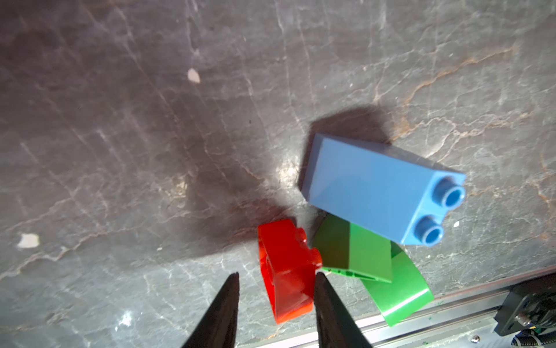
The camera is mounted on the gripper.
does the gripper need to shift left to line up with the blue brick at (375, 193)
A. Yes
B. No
B
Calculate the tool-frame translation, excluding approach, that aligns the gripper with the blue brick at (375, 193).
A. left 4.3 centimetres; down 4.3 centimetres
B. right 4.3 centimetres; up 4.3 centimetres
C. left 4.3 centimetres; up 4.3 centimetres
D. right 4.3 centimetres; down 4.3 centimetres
B
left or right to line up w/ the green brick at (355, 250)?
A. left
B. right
B
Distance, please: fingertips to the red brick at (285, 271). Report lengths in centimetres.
1.5 centimetres.
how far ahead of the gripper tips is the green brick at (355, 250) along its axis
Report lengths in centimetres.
0.9 centimetres.
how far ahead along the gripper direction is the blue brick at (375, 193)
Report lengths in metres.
0.009 metres.
